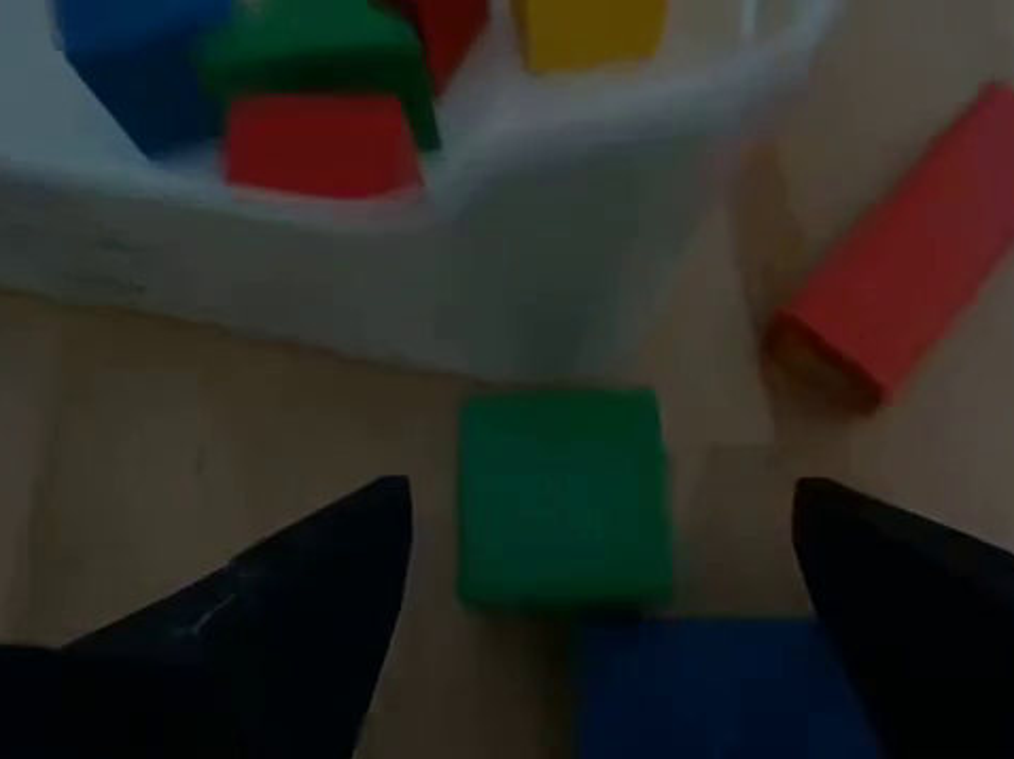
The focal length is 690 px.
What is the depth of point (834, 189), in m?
0.155
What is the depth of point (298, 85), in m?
0.126
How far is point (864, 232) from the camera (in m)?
0.135
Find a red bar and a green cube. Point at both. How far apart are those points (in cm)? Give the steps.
Red bar: at (930, 234), depth ≈ 13.4 cm
Green cube: at (563, 499), depth ≈ 10.1 cm
Gap across the image ≈ 8.6 cm
Depth gap = 13.4 − 10.1 = 3.3 cm
Straight-line distance = √(gap across the image² + depth gap²) = √(8.6² + 3.3²) = 9.2 cm
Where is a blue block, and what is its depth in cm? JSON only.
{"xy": [728, 690], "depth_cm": 10.1}
